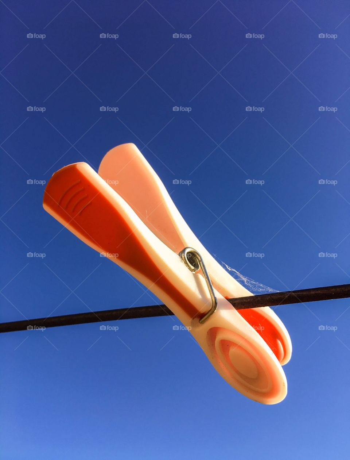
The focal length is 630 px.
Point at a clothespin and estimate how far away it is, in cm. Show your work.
Pixel: (171, 267)
Opposite edges: (74, 164), (286, 394)
Size in pixels = √((286 − 74)² + (394 − 164)²) = 313 px
Actual size ≈ 7.5 cm
Distance = focal length × actual size ÷ size in pixels = 630 × 7.5 ÷ 313 = 15.1 cm
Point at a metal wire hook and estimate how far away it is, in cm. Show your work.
Pixel: (194, 267)
Opposite edges: (189, 247), (213, 311)
Size in pixels = √((213 − 189)² + (311 − 247)²) = 68 px
Actual size ≈ 1.7 cm
Distance = focal length × actual size ÷ size in pixels = 630 × 1.7 ÷ 68 = 15.8 cm
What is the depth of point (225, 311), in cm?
15.1
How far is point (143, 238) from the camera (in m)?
0.144
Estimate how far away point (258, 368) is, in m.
0.153
